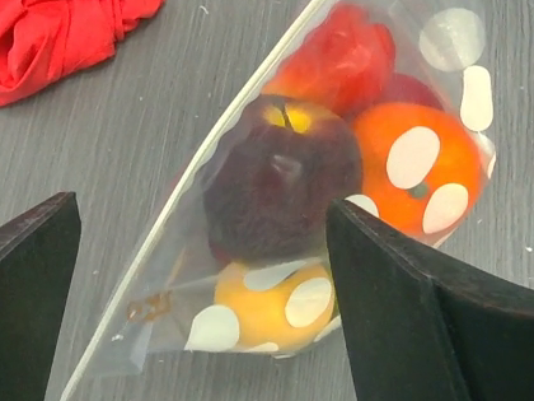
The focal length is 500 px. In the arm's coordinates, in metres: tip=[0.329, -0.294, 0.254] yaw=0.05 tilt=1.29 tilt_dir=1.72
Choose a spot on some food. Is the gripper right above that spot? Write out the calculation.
Food: at (291, 159)
Going straight down, the gripper lands at: (251, 246)
Error right in the picture ≈ 0.021 m
Error up in the picture ≈ 0.032 m
Picture right, in the arm's axes = (cos(yaw), sin(yaw)) = (cos(0.05), sin(0.05)) = (0.999, 0.050)
Picture up, in the arm's axes = (-sin(yaw), cos(yaw)) = (-0.050, 0.999)
Move = error right × picture right + error up × picture up = 0.021 × (0.999, 0.050) + 0.032 × (-0.050, 0.999) = (0.019, 0.033) m
Target = tip + move = (0.329, -0.294) + (0.019, 0.033) = (0.348, -0.261) m
Distance to move = √(0.019² + 0.033²) = 0.038 m
Lined up (within 0.02 m)? 0.038 ≥ 0.02, so no
